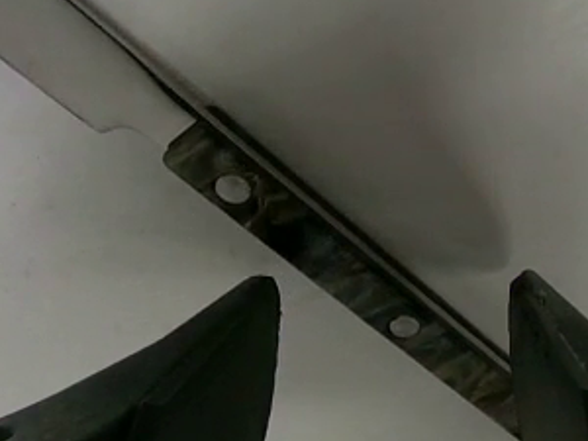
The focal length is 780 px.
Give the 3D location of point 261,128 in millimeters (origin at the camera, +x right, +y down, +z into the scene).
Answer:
(-5, -16, 139)

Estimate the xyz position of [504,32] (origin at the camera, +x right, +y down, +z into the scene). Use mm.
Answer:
(34, -31, 121)

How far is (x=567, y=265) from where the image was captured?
153 mm

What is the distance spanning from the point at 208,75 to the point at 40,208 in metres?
0.05

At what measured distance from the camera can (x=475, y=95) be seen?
0.426ft

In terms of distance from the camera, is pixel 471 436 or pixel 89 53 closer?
pixel 89 53

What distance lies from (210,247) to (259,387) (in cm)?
3.8

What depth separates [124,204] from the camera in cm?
15.4

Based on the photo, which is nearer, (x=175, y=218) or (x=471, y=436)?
(x=175, y=218)

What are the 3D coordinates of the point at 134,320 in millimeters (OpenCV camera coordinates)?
(-34, 21, 176)

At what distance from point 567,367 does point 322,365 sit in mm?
94

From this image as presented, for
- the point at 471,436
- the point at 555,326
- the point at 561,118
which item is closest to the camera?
the point at 555,326

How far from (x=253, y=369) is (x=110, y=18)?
6.0cm

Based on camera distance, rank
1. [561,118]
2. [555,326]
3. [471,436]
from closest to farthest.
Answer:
1. [555,326]
2. [561,118]
3. [471,436]

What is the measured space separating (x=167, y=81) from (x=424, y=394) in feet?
0.32

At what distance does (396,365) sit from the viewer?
178 mm

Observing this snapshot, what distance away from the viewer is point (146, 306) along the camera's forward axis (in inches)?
6.80

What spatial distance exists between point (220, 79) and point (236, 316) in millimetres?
40

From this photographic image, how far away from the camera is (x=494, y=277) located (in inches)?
6.20

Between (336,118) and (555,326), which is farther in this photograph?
(336,118)

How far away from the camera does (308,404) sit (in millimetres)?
191

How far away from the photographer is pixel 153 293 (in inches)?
6.68

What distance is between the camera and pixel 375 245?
0.15 meters
